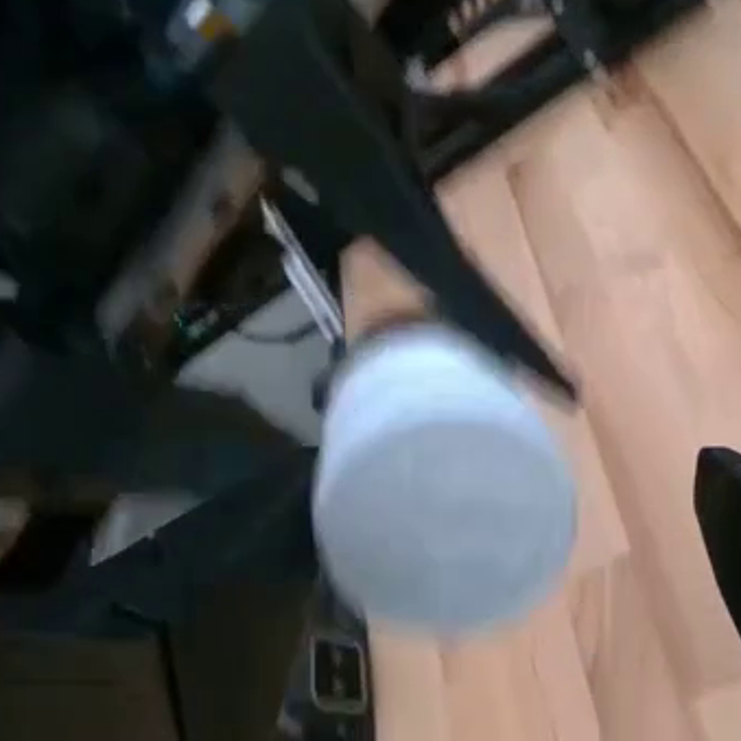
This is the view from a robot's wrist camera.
With respect to the gripper tips, the lateral displacement of the cap located at (442, 479) is 0.012 m to the left.
